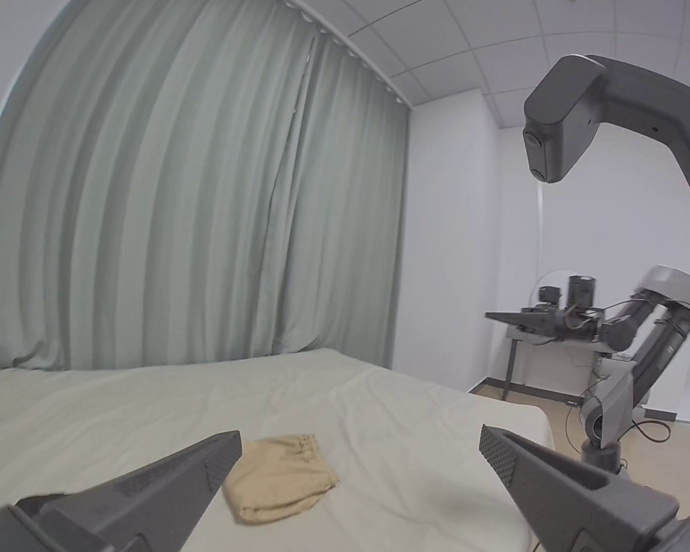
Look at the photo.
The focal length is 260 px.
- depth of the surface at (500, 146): 2550 millimeters
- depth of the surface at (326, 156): 1755 millimeters
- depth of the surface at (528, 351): 2113 millimeters
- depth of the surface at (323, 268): 1794 millimeters
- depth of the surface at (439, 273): 2203 millimeters
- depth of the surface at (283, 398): 915 millimeters
